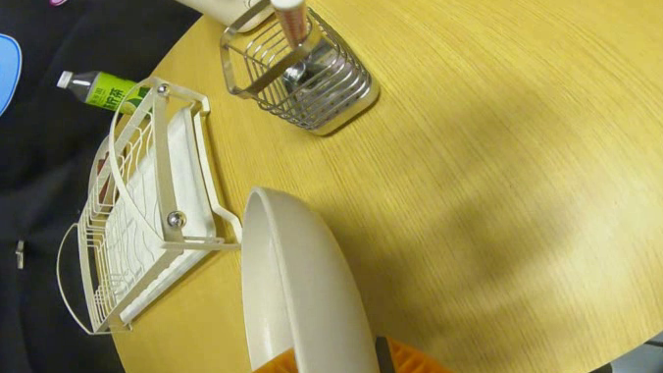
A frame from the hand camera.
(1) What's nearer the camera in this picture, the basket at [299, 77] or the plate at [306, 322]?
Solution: plate
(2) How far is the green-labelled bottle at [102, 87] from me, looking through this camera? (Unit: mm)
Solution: 387
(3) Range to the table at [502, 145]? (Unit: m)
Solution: 0.180
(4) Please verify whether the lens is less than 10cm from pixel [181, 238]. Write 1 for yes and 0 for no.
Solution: 0
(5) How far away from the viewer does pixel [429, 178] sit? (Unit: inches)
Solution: 8.0
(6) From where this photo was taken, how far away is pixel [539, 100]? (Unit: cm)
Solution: 17.1
